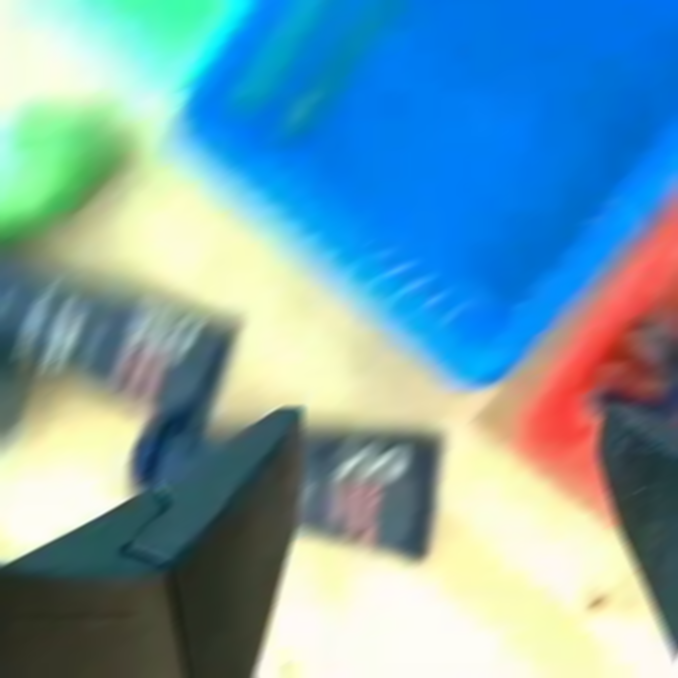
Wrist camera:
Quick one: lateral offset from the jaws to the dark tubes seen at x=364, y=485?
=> 2.6cm left to line up with the dark tubes seen at x=364, y=485.
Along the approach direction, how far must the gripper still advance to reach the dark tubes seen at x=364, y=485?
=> About 8.8cm along the axis.
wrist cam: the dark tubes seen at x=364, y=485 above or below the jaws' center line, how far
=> Approximately 6.8cm down.
